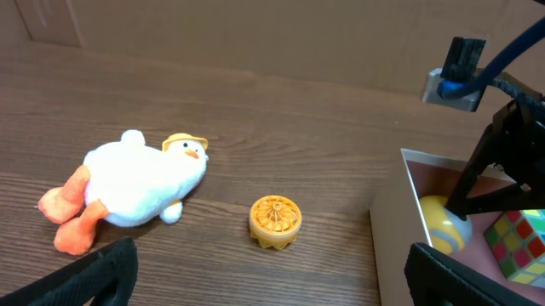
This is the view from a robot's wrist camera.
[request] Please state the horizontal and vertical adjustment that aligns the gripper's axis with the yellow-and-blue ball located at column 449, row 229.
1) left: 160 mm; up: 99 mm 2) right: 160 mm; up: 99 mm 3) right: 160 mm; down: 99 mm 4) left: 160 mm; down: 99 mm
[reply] 3
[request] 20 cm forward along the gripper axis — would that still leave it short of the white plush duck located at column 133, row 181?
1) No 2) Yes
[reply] 1
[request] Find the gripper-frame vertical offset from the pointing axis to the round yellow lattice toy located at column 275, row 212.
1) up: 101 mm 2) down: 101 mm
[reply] 2
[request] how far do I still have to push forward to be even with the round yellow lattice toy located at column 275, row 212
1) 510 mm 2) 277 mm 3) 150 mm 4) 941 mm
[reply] 3
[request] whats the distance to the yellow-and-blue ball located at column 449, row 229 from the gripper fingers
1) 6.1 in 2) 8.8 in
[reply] 2
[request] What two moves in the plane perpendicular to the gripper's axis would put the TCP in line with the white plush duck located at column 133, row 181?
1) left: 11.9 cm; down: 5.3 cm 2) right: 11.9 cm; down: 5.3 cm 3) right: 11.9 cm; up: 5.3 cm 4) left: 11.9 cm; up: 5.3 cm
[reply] 1
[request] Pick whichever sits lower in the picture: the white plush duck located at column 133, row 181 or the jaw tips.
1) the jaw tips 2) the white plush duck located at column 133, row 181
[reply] 1
